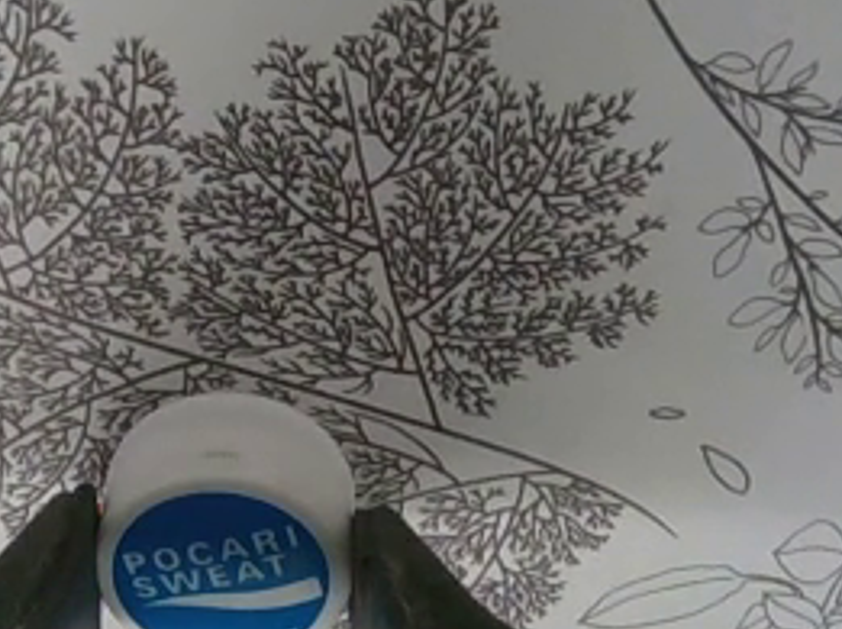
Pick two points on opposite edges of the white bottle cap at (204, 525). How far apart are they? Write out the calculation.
Physical span ~ 2.7 cm
Edge pixels: (104, 518), (345, 535)
Span in pixels = sqrt((345 - 104)**2 + (535 - 518)**2) = 242 px
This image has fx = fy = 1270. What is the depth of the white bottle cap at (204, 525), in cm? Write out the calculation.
Distance = focal length * physical span / span in pixels = 1270 * 2.7 / 242 = 14.2 cm
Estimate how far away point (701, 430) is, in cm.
14.8
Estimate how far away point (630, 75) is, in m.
0.127
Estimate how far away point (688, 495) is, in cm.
15.3
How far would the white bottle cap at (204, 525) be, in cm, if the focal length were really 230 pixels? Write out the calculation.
Distance = focal length * physical span / span in pixels = 230 * 2.7 / 242 = 2.6 cm
